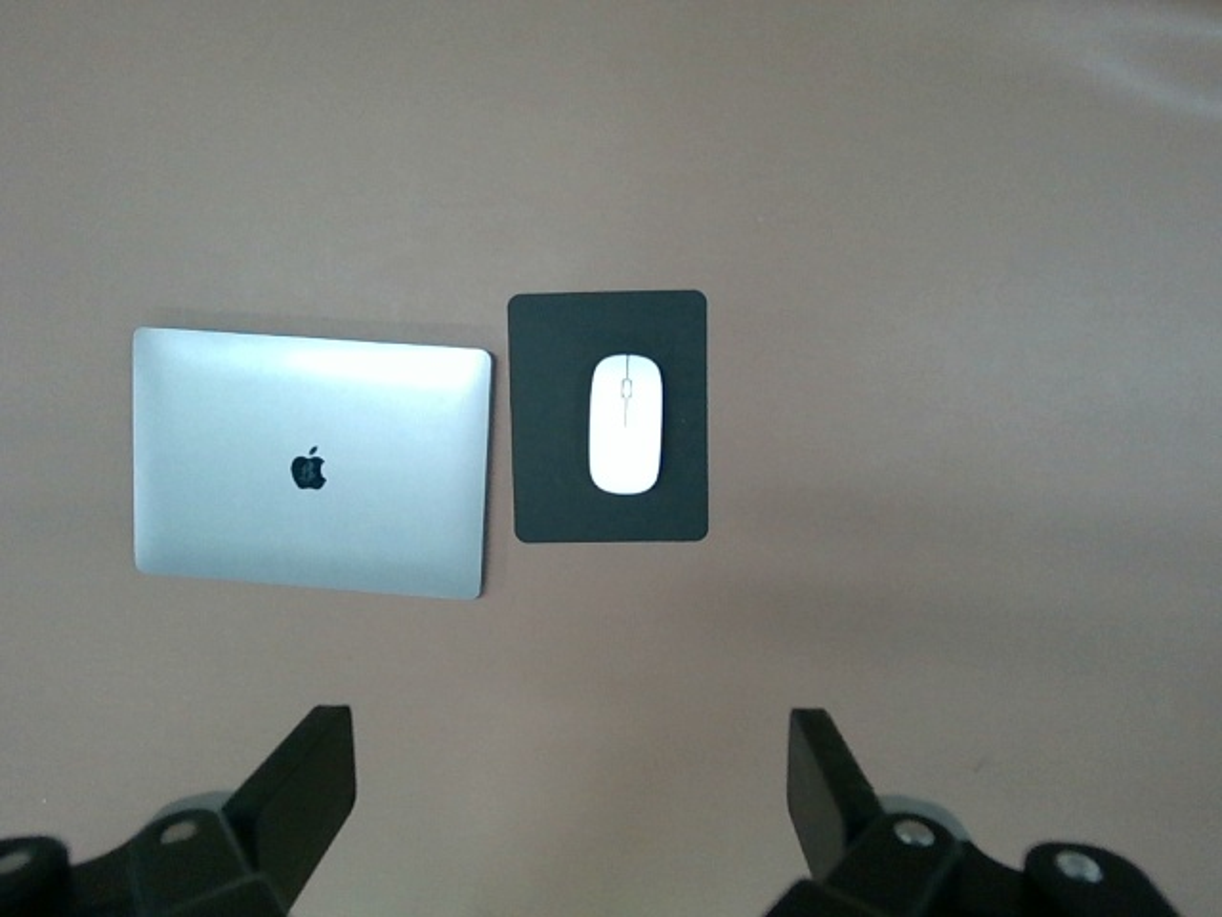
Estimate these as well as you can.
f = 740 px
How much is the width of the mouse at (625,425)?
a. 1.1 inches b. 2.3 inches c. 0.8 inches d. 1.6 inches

b. 2.3 inches

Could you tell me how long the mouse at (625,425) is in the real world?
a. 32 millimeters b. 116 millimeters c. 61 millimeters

b. 116 millimeters

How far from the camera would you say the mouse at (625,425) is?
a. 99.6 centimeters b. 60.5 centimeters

b. 60.5 centimeters

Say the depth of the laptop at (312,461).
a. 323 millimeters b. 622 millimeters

b. 622 millimeters

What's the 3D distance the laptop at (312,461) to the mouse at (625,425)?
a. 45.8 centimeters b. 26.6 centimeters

b. 26.6 centimeters

